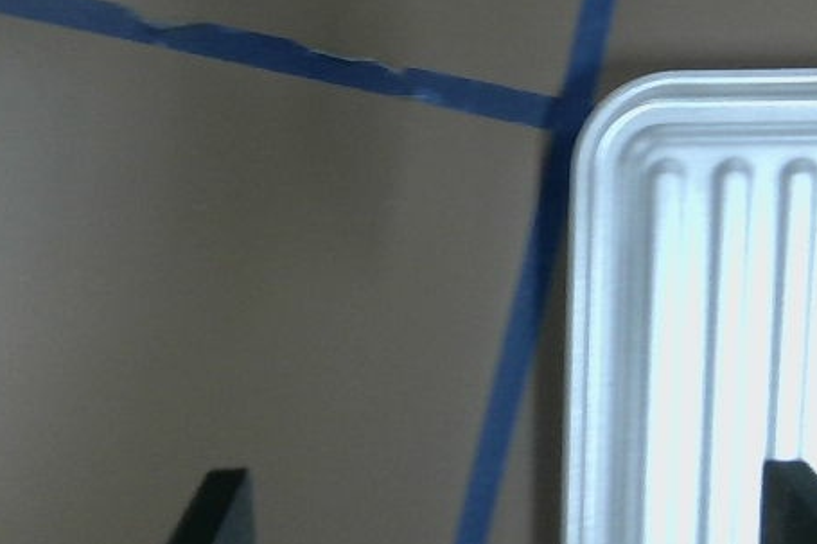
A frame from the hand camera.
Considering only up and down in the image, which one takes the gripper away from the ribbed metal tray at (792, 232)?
down
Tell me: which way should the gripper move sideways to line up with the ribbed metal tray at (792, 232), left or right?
right
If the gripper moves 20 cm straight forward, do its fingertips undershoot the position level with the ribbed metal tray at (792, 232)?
no
